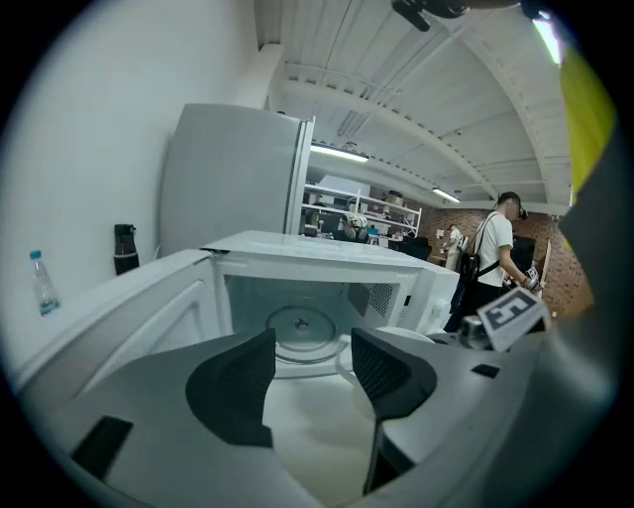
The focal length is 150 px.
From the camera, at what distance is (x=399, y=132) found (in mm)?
1922

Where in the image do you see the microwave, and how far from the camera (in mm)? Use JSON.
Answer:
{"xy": [327, 268], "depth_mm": 193}

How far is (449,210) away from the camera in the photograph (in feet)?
11.525

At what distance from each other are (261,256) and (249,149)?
51.1cm

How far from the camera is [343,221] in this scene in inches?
76.58

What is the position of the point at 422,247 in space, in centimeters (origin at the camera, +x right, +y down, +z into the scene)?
(198.1, -15.2, 249.0)

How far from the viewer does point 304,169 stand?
52.3 centimetres

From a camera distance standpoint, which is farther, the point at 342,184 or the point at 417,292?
the point at 342,184

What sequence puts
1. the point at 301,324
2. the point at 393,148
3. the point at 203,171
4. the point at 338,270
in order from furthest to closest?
the point at 393,148 → the point at 203,171 → the point at 301,324 → the point at 338,270

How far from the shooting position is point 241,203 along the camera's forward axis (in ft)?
1.612

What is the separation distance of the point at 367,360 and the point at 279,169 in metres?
0.602

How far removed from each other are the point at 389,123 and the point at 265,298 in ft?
8.506

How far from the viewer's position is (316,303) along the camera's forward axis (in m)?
0.458

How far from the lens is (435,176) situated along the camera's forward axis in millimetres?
2976

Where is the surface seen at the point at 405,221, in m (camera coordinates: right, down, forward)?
(2.374, -0.914, 3.649)

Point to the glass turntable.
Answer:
(300, 325)

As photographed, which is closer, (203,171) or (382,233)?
(203,171)

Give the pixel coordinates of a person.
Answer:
(489, 259)

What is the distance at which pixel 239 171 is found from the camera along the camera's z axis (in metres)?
0.459

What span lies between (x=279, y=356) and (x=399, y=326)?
23.9cm
